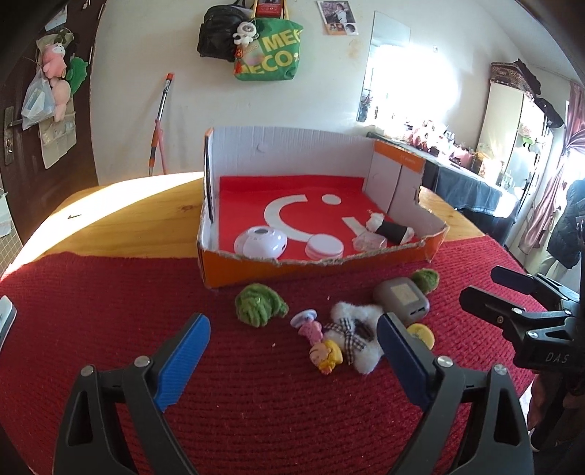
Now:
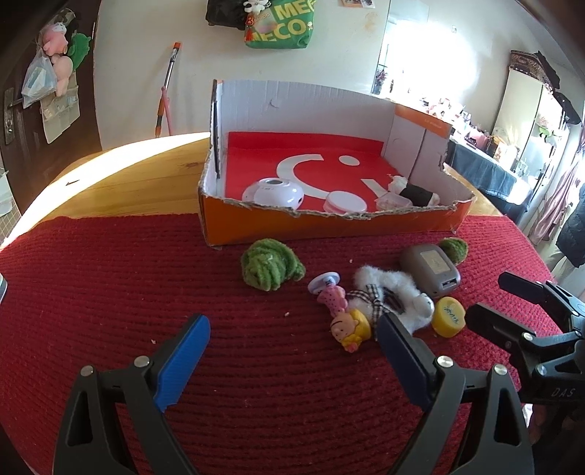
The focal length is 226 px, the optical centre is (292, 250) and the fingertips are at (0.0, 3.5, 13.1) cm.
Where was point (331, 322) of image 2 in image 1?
[310, 350]
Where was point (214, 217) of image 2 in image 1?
[211, 266]
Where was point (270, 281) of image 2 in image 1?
[258, 319]
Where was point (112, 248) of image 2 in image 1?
[121, 287]
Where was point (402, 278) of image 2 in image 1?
[373, 310]
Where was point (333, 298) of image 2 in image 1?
[311, 331]
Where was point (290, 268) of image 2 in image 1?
[275, 307]
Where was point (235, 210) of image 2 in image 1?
[228, 262]
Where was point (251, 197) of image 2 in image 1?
[242, 246]
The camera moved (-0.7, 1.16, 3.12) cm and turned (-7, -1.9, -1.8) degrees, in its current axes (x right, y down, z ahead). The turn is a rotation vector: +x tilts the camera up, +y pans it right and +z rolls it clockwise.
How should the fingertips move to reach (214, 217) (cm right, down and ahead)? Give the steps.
In image 1: (211, 266)
Lens distortion: too large to triangulate
Estimated depth: about 14.1 cm
Right of the camera: about -5.2 cm
Down from the camera: about -2.2 cm
From the fingertips = (right, down, depth) - fingertips = (-5.2, -2.2, 14.1) - (0.0, 3.5, 13.1) = (-5.2, -5.7, 1.0) cm
Between the fingers? no
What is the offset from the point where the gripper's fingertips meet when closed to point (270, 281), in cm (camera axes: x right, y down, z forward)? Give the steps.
In image 1: (258, 319)
Lens distortion: small
With the camera's turn undone = (258, 319) rotated by (7, 1.9, 1.8) degrees = (265, 289)
Parallax in y = 289 - 281 = 8 px, too small to triangulate
Estimated depth: about 12.8 cm
Right of the camera = (x - centre x) * depth / focal length = (270 - 292) * 12.8 / 226 = -1.2 cm
Down from the camera = (y - centre y) * depth / focal length = (281 - 250) * 12.8 / 226 = 1.8 cm
From the fingertips = (right, down, depth) - fingertips = (-1.2, 1.8, 12.8) - (0.0, 3.5, 13.1) = (-1.2, -1.7, -0.3) cm
Between the fingers? maybe
